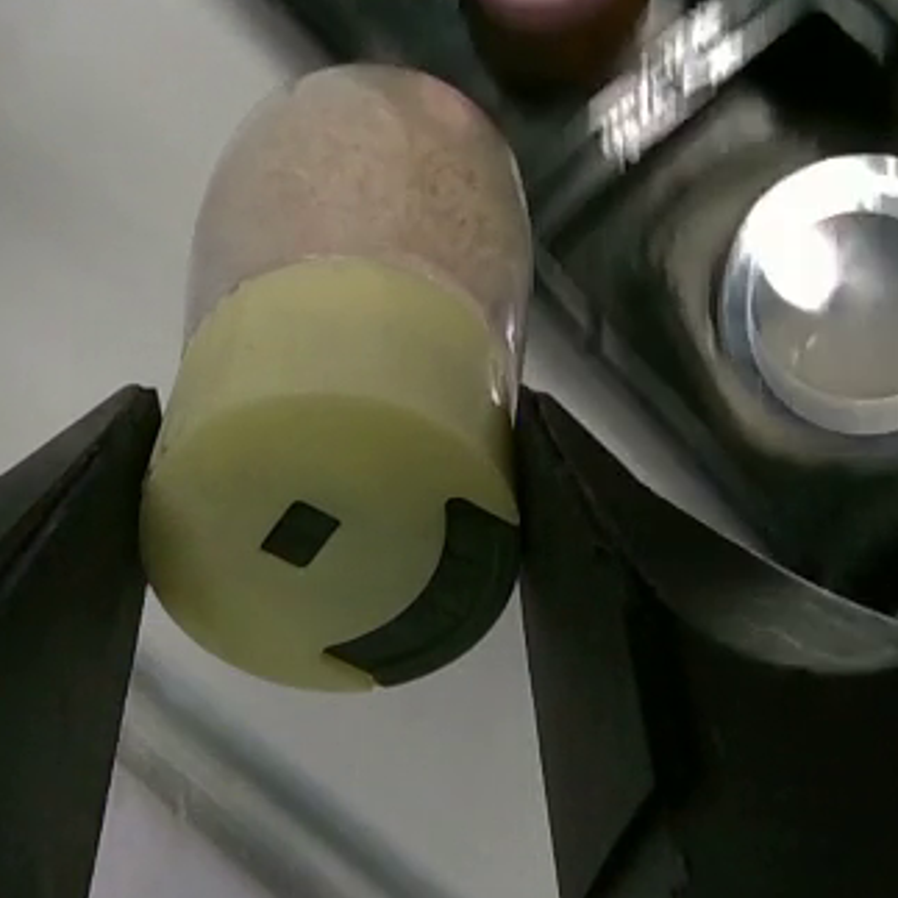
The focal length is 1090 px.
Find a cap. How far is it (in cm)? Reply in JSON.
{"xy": [868, 290], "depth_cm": 25.8}
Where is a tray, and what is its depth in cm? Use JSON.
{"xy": [813, 18], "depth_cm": 29.2}
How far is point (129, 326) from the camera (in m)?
0.41
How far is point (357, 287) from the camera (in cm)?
12.9
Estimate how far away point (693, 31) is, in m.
0.29
